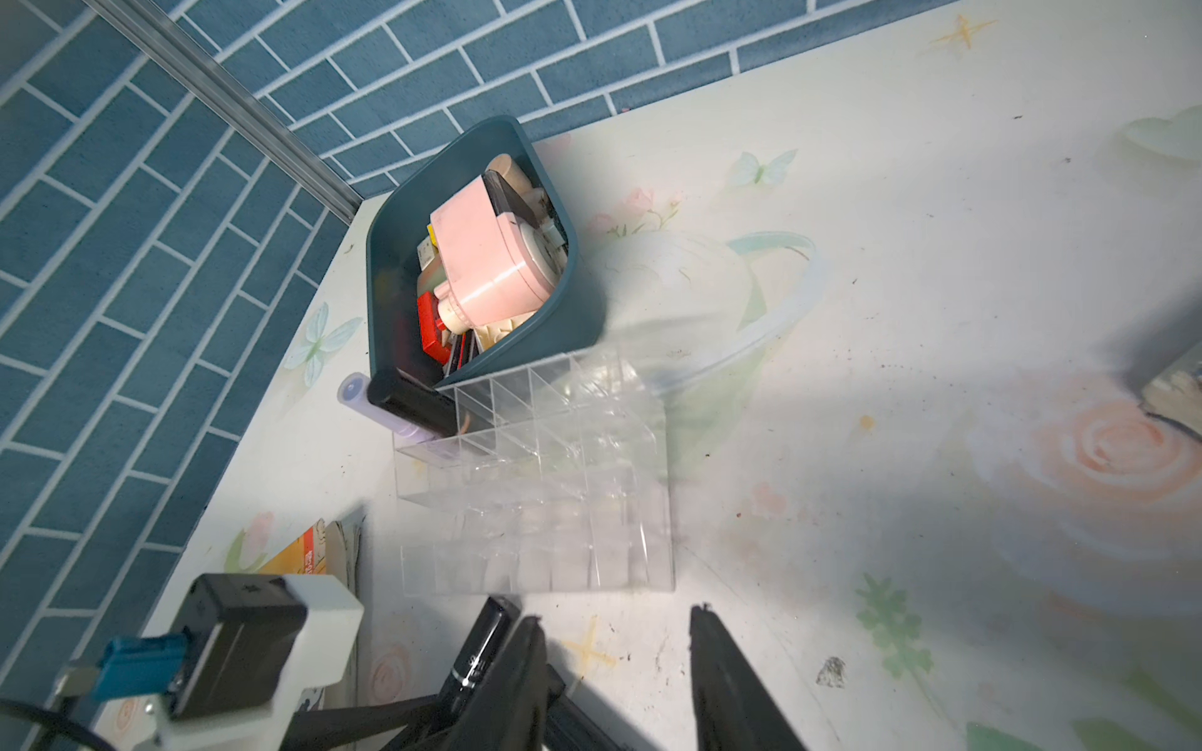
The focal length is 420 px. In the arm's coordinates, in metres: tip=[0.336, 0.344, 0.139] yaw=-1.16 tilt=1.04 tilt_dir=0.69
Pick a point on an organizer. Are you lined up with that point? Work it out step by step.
Organizer: pixel (503, 543)
Where the gripper would land if lowered vertically: (726, 640)
Offset right in the picture ≈ -0.129 m
Offset up in the picture ≈ 0.047 m
Picture right, in the arm's axes = (cos(yaw), sin(yaw)) = (cos(-1.16), sin(-1.16)) = (0.399, -0.917)
Picture up, in the arm's axes = (-sin(yaw), cos(yaw)) = (0.917, 0.399)
Move = offset right × picture right + offset up × picture up = -0.129 × (0.399, -0.917) + 0.047 × (0.917, 0.399) = (-0.008, 0.137) m
New position = tip + move = (0.336, 0.344) + (-0.008, 0.137) = (0.328, 0.481) m
Distance to move = √((-0.008)² + 0.137²) = 0.137 m
Lined up (within 0.02 m)? 0.137 ≥ 0.02, so no
